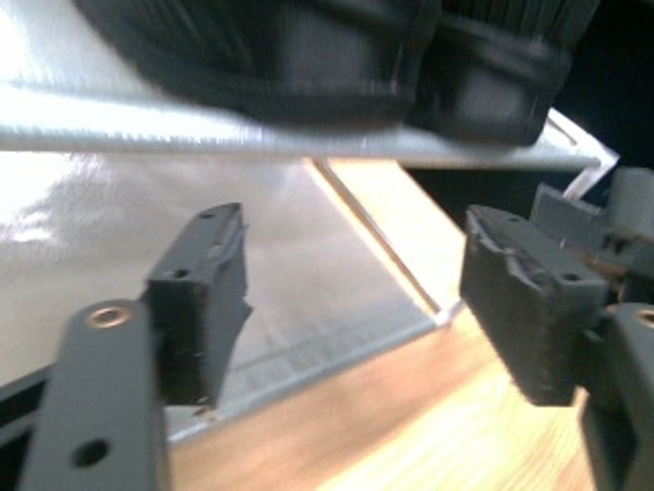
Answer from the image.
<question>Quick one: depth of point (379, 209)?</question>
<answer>roughly 20.4 in</answer>
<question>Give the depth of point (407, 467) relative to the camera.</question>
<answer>roughly 11.6 in</answer>
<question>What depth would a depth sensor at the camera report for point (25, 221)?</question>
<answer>roughly 11.4 in</answer>
